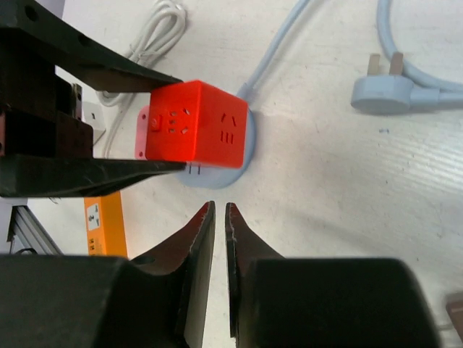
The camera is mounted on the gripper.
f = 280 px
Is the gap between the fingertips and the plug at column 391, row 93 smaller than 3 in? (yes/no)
No
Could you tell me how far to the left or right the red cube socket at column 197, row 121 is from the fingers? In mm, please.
18 mm to the left
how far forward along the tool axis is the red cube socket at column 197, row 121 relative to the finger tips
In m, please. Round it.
0.07 m
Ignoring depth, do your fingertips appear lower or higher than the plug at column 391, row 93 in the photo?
Lower
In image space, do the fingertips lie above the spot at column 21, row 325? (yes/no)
Yes
